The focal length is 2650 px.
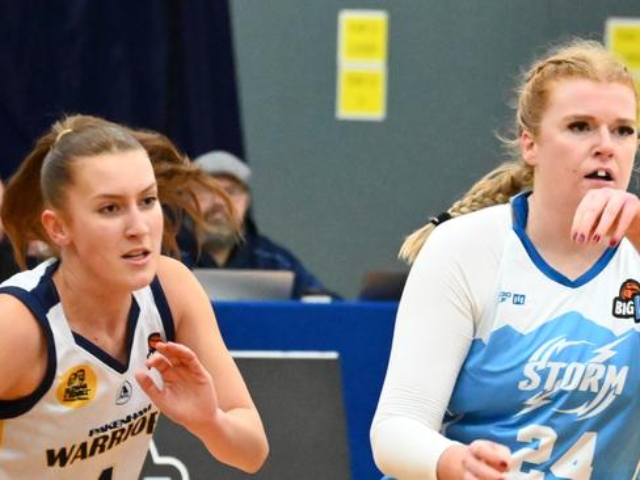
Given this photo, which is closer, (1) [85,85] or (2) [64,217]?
(2) [64,217]

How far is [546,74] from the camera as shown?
582 centimetres

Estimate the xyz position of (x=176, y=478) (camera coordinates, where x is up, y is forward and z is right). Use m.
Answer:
(-0.78, 8.68, -0.47)

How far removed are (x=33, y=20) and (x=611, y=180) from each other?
10.1 m

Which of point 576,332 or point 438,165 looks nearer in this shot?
point 576,332

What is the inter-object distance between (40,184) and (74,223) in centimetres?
49

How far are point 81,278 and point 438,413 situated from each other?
2.65ft

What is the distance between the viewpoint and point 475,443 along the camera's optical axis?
5032mm

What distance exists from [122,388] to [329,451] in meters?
3.20

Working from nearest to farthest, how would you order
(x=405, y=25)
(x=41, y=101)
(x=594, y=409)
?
(x=594, y=409), (x=41, y=101), (x=405, y=25)

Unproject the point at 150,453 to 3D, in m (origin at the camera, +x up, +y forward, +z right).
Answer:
(-0.69, 8.65, -0.55)

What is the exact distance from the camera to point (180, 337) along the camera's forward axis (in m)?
5.95

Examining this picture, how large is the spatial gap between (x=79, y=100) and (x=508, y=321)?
33.0ft

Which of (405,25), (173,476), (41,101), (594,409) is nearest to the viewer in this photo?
(594,409)

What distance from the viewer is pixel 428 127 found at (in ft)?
62.2

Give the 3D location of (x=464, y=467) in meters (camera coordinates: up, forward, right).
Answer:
(-0.44, 5.08, 0.28)

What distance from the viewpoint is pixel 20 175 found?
6043mm

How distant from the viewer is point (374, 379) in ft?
31.6

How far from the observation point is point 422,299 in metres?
5.65

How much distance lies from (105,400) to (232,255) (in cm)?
733

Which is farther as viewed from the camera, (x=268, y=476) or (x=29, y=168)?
(x=268, y=476)

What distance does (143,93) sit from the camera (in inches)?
613

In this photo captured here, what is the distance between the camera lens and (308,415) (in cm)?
893
